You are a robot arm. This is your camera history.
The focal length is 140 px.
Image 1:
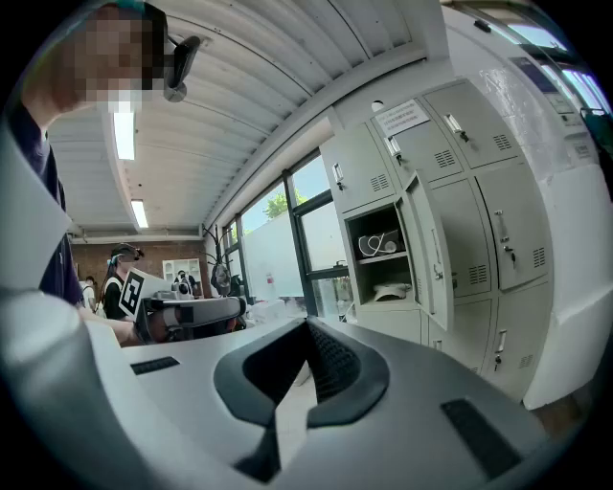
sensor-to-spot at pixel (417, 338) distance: 0.46 meters
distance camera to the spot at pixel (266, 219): 2.37 meters
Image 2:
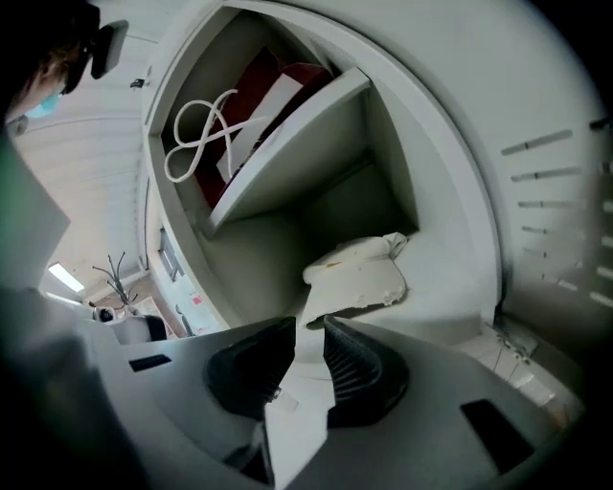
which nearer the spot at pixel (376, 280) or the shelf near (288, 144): The shelf near (288, 144)
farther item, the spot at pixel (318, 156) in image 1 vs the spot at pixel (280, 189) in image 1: The spot at pixel (280, 189) in image 1
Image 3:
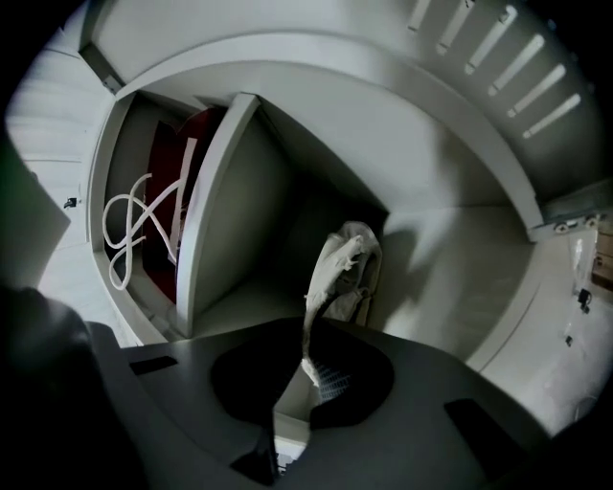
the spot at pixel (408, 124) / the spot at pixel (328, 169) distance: 0.15 meters
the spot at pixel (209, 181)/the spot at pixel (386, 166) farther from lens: The spot at pixel (386, 166)
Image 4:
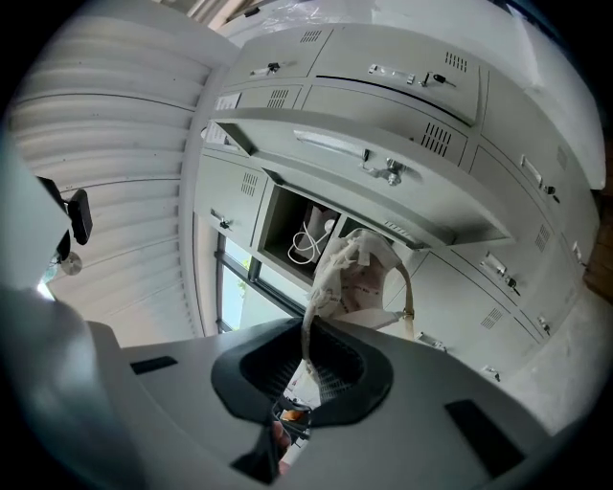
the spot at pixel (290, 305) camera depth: 1.47 meters
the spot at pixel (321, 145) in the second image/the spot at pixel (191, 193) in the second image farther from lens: The spot at pixel (191, 193) in the second image
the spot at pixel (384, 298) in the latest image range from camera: 0.35 meters
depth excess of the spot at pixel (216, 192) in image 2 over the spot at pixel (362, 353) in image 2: 0.16 meters
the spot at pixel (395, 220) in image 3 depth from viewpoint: 0.22 meters
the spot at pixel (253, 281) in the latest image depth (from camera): 1.58 meters
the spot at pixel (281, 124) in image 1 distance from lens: 1.46 meters
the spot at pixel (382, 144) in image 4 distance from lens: 0.09 meters
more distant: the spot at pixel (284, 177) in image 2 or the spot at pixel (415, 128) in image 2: The spot at pixel (284, 177) in image 2
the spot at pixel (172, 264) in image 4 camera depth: 1.56 meters
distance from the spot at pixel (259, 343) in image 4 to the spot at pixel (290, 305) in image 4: 1.53 meters
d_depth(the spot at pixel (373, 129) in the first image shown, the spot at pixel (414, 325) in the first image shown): 0.08 meters
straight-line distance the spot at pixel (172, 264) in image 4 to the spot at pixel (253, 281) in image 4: 1.24 meters
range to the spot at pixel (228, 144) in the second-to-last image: 0.09 meters
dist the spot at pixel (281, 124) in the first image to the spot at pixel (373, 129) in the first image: 1.45 meters
